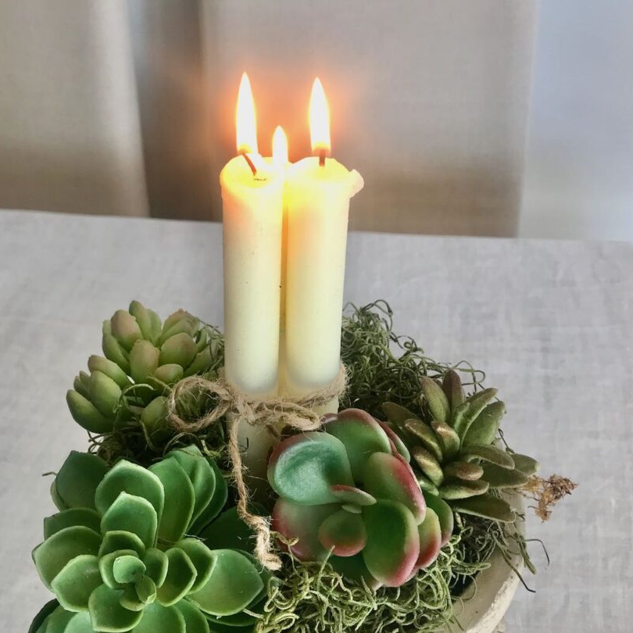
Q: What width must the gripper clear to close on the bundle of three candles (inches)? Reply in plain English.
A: Measured across, the bundle of three candles comes to 1.6 inches.
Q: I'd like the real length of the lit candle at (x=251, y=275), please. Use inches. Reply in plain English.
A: The real-world length of the lit candle at (x=251, y=275) comes to approximately 5.7 inches.
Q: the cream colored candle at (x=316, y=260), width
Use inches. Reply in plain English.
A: From the image, the width of the cream colored candle at (x=316, y=260) is estimated at 0.8 inches.
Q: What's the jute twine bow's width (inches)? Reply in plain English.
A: The real width of the jute twine bow is roughly 2.1 inches.
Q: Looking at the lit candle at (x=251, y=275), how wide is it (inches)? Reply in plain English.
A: Side to side, the width of the lit candle at (x=251, y=275) is about 0.7 inches.
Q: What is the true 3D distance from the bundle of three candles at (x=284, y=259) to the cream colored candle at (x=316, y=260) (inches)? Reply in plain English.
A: The 3D distance between the bundle of three candles at (x=284, y=259) and the cream colored candle at (x=316, y=260) comes to 1.0 inches.
